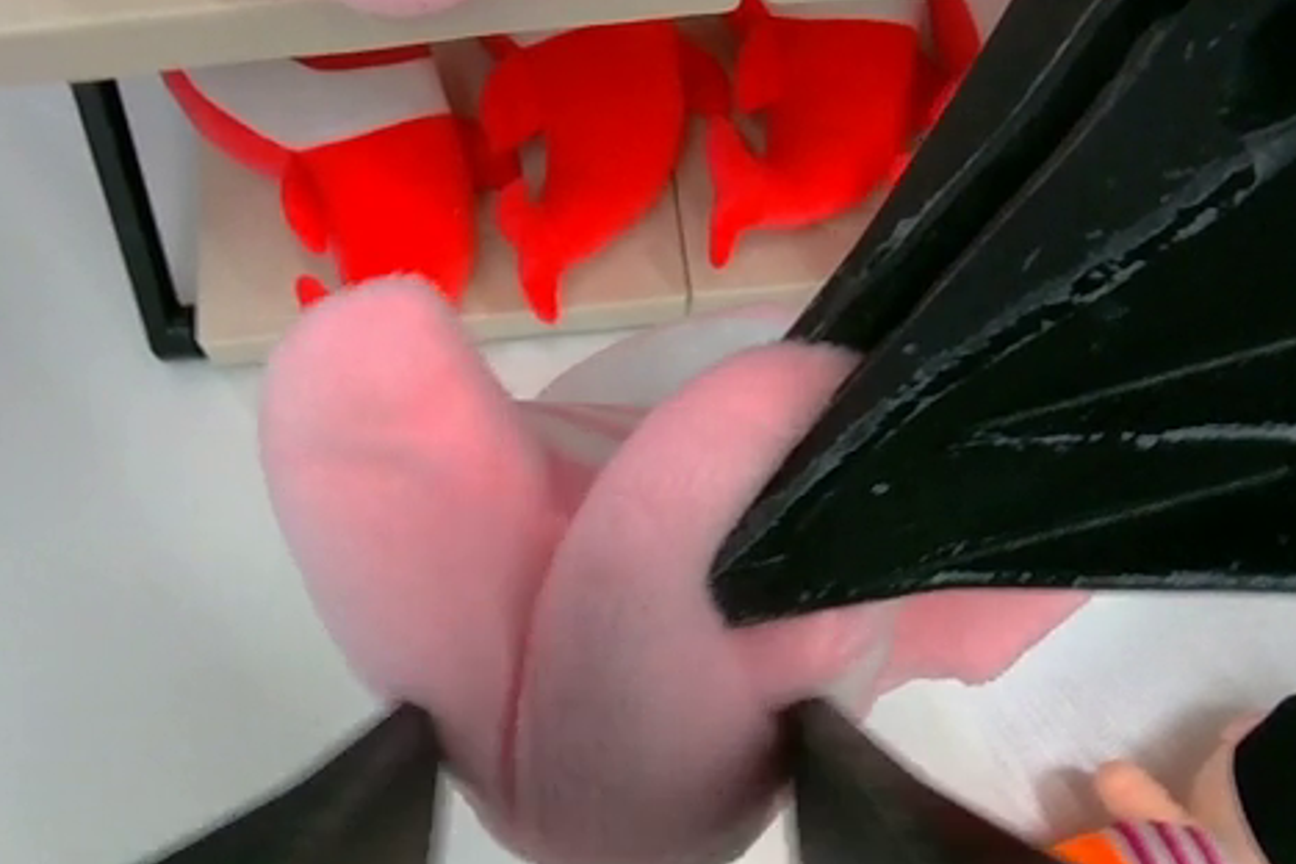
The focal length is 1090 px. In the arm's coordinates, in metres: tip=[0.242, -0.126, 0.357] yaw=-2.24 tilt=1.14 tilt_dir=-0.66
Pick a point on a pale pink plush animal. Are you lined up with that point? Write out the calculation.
Pale pink plush animal: at (499, 555)
Going straight down, the gripper lands at: (610, 724)
Error right in the picture ≈ -0.013 m
Error up in the picture ≈ 0.019 m
Picture right, in the arm's axes = (cos(yaw), sin(yaw)) = (cos(-2.24), sin(-2.24)) = (-0.620, -0.784)
Picture up, in the arm's axes = (-sin(yaw), cos(yaw)) = (0.784, -0.620)
Move = error right · picture right + error up · picture up = -0.013 · (-0.620, -0.784) + 0.019 · (0.784, -0.620) = (0.023, -0.002) m
New position = tip + move = (0.242, -0.126) + (0.023, -0.002) = (0.265, -0.128) m
Length of the move = √(0.023² + (-0.002)²) = 0.023 m
Lined up (within 0.02 m)? 0.023 ≥ 0.02, so no
